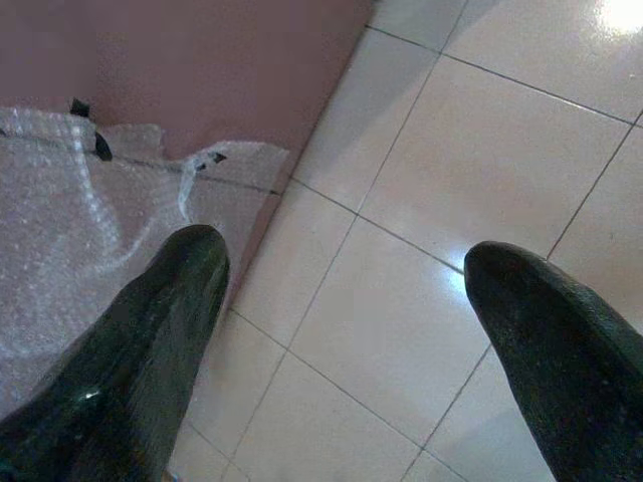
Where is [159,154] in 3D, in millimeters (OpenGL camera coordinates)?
(-149, 78, -367)

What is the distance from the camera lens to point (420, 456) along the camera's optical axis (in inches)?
26.52

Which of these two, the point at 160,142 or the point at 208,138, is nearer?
the point at 160,142

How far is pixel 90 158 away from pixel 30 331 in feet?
0.481

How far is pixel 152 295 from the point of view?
0.227 ft

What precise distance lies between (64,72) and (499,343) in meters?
0.330

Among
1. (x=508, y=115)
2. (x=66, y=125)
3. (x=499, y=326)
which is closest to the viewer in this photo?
(x=499, y=326)

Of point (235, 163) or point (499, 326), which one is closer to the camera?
point (499, 326)

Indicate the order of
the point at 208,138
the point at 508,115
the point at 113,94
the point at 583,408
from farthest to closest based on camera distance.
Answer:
the point at 508,115, the point at 208,138, the point at 113,94, the point at 583,408

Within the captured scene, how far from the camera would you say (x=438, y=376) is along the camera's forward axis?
65.7 centimetres

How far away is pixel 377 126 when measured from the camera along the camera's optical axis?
68.0 centimetres

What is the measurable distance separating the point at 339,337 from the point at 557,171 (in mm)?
434

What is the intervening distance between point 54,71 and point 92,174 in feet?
0.238

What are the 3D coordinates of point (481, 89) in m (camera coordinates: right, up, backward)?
(0.236, 0.226, -0.613)

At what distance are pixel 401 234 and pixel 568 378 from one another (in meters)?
0.614

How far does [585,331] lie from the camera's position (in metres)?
0.065

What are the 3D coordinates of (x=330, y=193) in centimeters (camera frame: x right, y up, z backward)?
(0.9, 8.2, -71.9)

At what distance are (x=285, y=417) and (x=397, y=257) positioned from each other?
1.236 feet

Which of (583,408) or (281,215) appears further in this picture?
(281,215)

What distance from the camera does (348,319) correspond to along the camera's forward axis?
71.6 centimetres

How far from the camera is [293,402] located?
767 millimetres

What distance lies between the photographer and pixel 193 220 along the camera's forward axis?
434 mm

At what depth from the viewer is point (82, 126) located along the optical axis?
0.284 m
